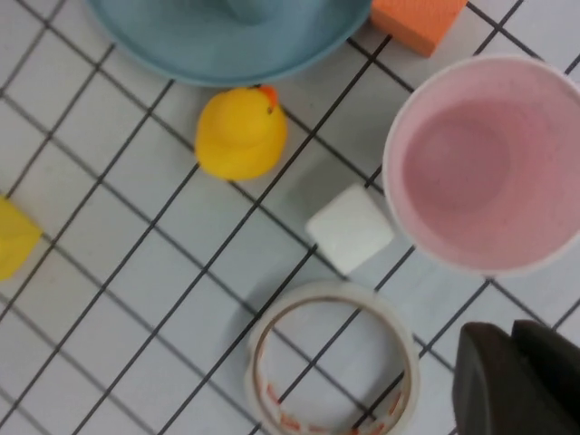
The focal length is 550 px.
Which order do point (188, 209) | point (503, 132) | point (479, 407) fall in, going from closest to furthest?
point (479, 407) < point (503, 132) < point (188, 209)

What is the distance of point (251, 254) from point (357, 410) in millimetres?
105

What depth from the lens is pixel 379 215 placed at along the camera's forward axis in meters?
0.267

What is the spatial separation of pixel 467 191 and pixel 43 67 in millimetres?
253

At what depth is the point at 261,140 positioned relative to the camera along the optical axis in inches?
10.55

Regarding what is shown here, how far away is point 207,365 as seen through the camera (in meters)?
0.320

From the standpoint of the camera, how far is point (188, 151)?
0.314 metres

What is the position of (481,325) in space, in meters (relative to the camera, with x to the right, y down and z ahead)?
(0.038, 0.021, 0.111)

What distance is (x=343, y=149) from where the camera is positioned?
0.298m

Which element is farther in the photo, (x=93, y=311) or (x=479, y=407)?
(x=93, y=311)

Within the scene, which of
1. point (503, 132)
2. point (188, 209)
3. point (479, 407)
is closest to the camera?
point (479, 407)

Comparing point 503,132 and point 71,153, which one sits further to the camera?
point 71,153

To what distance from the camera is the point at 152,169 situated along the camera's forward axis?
0.319m

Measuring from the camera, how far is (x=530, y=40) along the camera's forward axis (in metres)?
0.281

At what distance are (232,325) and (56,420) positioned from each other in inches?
5.05

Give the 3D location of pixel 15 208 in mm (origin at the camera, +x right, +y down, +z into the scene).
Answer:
(-162, -8, 328)

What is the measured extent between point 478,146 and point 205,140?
140 millimetres

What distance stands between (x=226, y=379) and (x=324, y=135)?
0.493ft

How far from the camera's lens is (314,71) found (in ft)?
0.974

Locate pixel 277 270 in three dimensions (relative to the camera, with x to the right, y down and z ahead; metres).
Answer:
(-0.008, 0.027, 0.308)

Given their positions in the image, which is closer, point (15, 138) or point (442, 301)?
point (442, 301)

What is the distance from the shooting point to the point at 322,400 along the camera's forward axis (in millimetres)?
309
